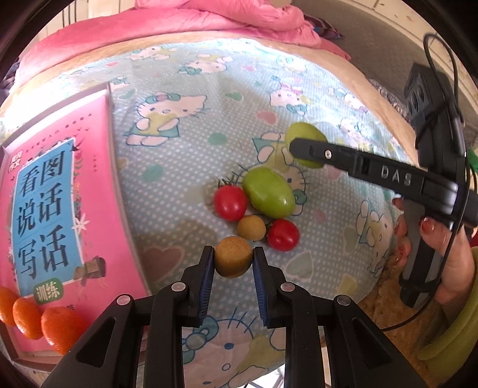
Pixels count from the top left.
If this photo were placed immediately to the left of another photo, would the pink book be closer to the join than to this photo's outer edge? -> no
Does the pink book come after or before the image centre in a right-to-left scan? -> after
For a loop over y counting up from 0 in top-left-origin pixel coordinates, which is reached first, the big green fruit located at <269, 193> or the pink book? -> the big green fruit
